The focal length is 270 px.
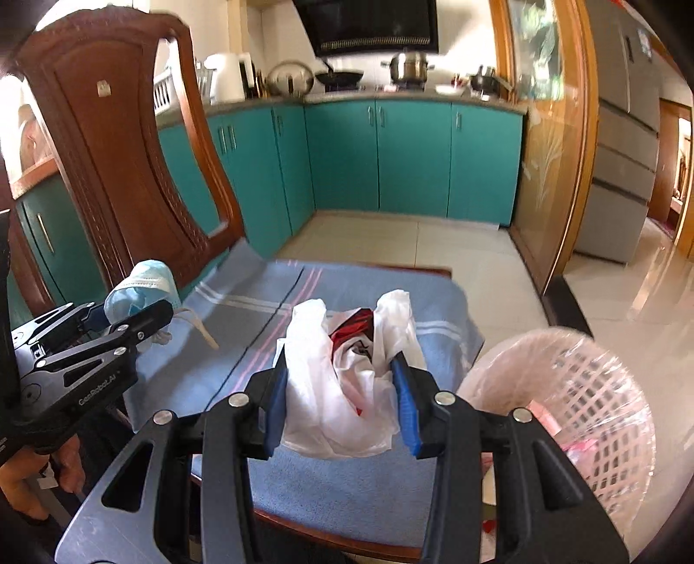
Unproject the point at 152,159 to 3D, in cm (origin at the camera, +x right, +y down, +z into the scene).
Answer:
(-28.8, -18.3, 29.4)

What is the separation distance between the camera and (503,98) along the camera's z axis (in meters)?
1.202

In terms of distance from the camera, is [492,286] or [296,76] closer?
[492,286]

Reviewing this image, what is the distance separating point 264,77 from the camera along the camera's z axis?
1.489 metres

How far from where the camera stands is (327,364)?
0.319ft

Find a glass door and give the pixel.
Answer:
(547, 151)

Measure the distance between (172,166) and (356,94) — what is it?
109.1cm

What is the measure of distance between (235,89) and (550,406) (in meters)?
1.386

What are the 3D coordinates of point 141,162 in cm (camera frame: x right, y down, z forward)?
(-29.9, -17.5, 28.1)

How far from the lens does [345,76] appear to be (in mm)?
1297

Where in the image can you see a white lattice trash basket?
[576, 403]

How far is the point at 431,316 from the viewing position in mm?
348

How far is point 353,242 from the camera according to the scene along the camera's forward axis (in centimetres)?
143.9

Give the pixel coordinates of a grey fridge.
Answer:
(624,129)

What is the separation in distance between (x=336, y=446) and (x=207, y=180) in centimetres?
49.0

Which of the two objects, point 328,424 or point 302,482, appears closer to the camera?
point 328,424

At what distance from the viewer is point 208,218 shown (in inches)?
31.39

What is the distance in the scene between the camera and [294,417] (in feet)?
0.309

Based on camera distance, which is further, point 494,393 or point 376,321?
point 494,393

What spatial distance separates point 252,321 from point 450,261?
3.584 feet

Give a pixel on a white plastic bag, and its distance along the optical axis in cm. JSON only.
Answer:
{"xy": [343, 377], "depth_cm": 9.6}
